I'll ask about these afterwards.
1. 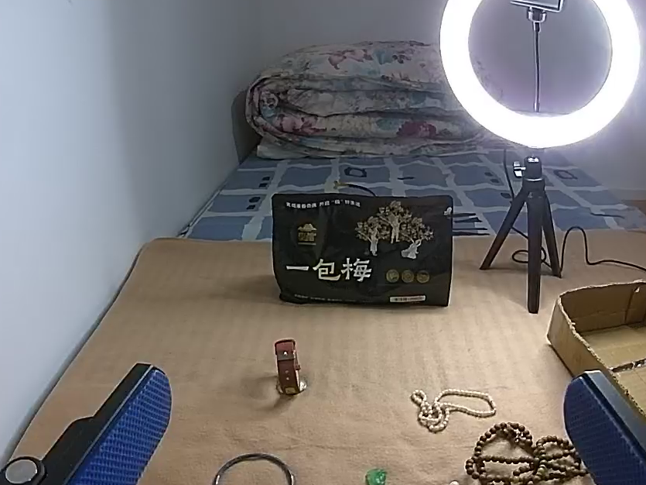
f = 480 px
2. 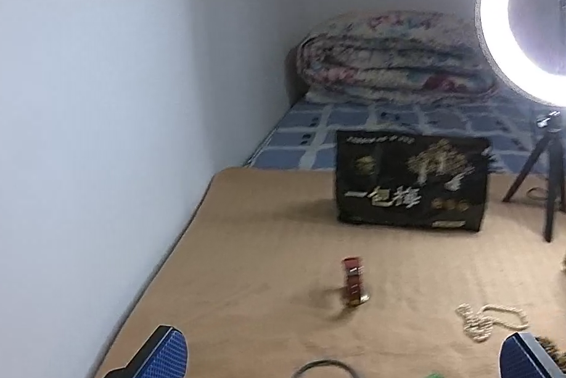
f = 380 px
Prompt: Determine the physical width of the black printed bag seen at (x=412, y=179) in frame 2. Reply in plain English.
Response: My estimate is 14.8 cm.

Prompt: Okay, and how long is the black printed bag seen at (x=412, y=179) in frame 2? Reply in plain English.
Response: About 23.6 cm, I think.

